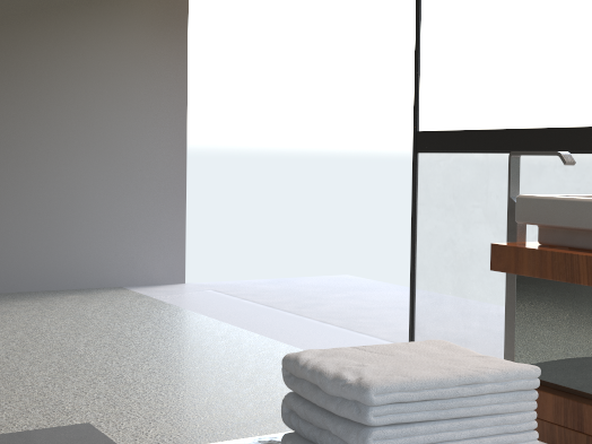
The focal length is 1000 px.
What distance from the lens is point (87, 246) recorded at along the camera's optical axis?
7.40 metres

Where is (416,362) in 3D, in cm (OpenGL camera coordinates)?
(19, -22, -158)

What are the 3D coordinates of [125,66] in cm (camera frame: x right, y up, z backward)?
(-123, 114, -744)

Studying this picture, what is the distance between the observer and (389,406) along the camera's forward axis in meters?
1.42

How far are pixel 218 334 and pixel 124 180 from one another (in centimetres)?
235

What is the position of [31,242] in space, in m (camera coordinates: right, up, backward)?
(-1.83, -0.14, -7.21)

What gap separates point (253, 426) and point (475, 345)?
6.08 meters

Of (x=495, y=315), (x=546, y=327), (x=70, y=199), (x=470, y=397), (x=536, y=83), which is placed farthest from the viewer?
(x=495, y=315)

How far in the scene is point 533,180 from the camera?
19.6 feet

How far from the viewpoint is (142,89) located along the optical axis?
24.6 feet

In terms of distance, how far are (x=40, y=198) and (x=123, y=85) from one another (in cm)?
100

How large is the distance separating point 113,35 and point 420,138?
3.77 metres

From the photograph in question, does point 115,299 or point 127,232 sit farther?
point 127,232

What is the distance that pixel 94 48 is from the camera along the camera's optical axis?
7329 millimetres

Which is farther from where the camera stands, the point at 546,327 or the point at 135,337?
the point at 135,337

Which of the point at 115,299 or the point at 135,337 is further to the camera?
the point at 115,299

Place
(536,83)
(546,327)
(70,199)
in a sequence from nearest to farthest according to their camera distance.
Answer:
(546,327), (536,83), (70,199)

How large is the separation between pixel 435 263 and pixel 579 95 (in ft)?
5.30

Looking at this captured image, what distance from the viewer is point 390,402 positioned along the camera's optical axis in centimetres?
141

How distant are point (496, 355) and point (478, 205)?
291 cm

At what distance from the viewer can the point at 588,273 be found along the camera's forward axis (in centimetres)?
262

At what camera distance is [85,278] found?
24.3 ft

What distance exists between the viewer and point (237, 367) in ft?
15.2
